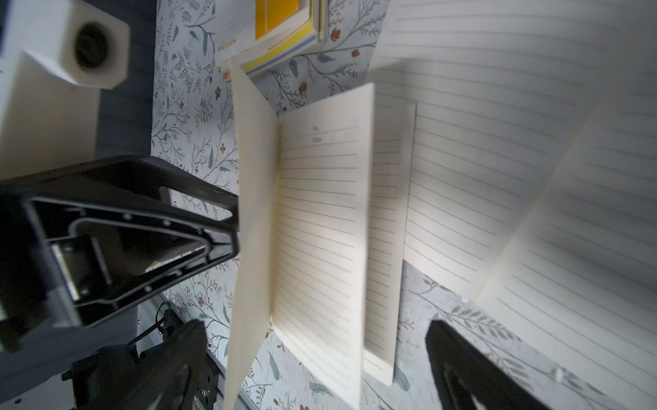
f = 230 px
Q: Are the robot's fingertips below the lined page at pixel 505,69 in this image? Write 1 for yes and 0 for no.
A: 1.
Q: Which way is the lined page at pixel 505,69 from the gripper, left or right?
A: Right.
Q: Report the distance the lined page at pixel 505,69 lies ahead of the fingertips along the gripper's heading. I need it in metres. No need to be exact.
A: Around 0.10 metres.
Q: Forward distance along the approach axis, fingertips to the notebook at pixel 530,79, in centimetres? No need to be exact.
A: Around 9 centimetres.
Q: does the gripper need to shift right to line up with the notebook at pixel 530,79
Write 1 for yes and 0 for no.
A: 1
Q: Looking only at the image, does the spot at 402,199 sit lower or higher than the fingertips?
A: Higher.
